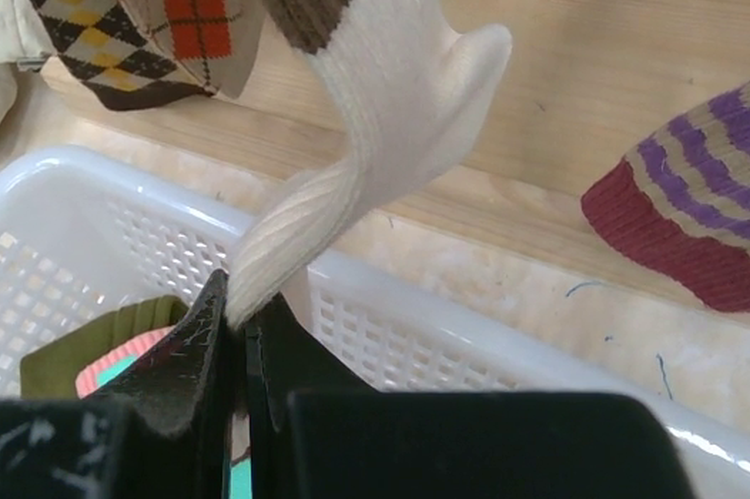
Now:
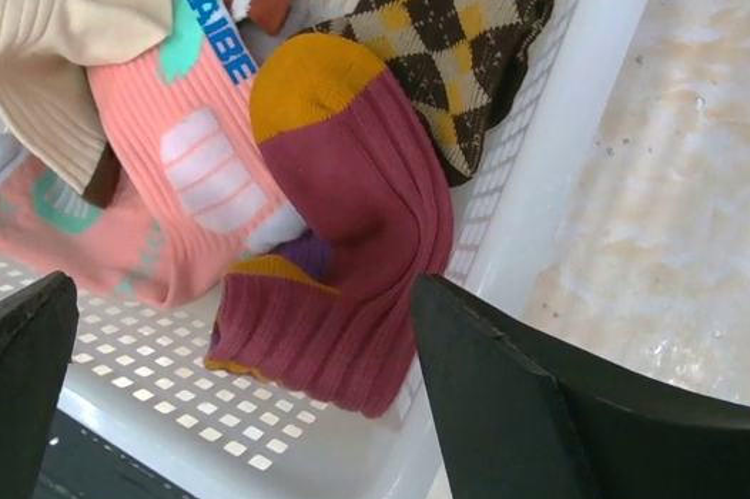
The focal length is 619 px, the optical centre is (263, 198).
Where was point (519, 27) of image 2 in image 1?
out of view
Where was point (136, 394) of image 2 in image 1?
out of view
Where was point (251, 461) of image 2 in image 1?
out of view
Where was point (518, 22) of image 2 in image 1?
out of view
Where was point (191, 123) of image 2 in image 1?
out of view
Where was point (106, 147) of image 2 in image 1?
out of view
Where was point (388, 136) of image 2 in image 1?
out of view
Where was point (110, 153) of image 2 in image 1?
out of view
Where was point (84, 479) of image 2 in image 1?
out of view
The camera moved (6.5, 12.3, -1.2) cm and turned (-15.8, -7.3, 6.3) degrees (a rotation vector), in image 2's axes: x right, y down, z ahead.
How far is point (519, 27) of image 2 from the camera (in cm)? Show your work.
Same point in image 1: out of view, so can't triangulate
Depth ≈ 21.9 cm
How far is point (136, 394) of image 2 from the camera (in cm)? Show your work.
Same point in image 1: out of view, so can't triangulate
Depth ≈ 23.8 cm
